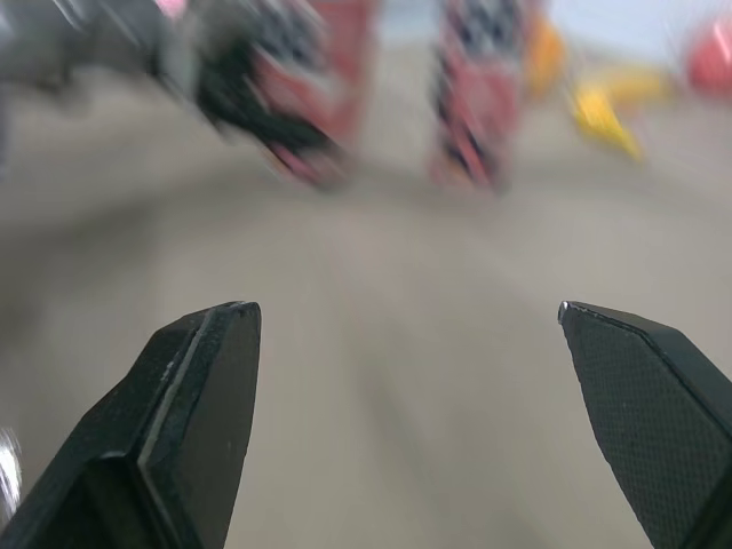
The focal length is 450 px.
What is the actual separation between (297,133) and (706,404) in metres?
0.298

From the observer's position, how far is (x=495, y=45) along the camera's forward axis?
28.3 centimetres

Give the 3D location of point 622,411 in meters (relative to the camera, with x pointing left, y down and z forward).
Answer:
(-0.044, 0.024, 0.078)

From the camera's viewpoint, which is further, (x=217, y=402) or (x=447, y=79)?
(x=447, y=79)

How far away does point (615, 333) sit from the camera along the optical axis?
8.1 cm

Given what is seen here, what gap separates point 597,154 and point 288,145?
26.1 cm

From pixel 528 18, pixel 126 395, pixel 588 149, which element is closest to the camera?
pixel 126 395

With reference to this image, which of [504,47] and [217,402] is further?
[504,47]

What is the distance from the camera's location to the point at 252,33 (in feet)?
0.939

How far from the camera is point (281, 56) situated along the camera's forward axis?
29.4 cm

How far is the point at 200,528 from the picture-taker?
6.2 cm

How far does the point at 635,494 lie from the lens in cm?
7.4

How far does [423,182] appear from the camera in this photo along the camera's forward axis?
0.347 metres

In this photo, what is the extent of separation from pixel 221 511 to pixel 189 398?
2.2 centimetres

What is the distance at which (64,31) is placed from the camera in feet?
0.911

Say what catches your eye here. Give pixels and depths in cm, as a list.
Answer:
- standing tube (475,98): 30.6 cm

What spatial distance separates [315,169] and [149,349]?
286 millimetres

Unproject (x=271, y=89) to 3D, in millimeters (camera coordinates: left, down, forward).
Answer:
(66, -125, 305)
